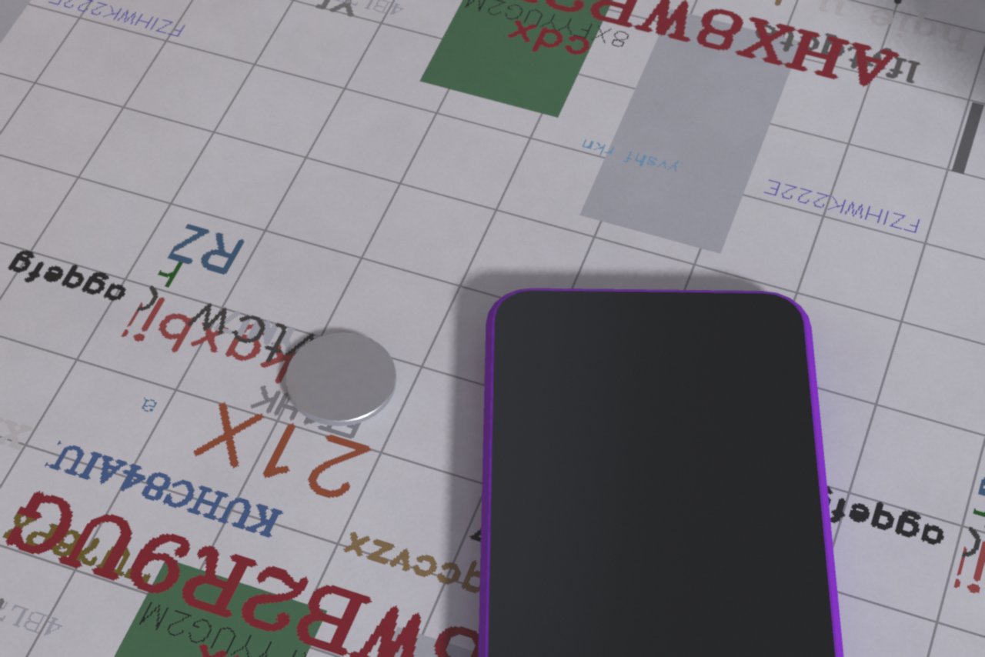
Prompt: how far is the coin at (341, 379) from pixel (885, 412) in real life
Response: 121 mm.

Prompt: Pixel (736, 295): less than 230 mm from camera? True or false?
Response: False.

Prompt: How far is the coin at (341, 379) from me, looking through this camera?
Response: 456 mm.

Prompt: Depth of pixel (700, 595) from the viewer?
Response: 416 mm.

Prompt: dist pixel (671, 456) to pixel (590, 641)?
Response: 48 mm.

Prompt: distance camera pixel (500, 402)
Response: 445 mm.

